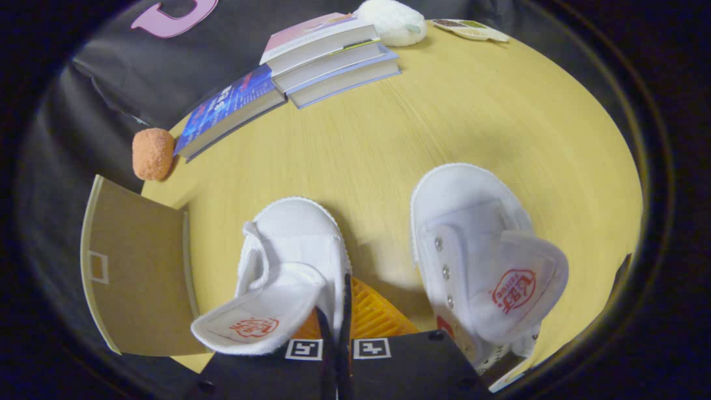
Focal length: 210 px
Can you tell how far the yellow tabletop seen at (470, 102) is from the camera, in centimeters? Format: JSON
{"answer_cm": 20.8}
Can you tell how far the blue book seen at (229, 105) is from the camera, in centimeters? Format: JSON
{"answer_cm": 29.6}
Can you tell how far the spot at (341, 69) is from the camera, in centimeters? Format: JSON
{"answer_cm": 24.1}
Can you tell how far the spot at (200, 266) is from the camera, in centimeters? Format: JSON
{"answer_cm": 21.9}
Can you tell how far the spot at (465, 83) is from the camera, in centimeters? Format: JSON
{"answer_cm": 22.2}
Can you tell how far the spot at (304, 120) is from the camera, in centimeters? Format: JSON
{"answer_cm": 26.5}
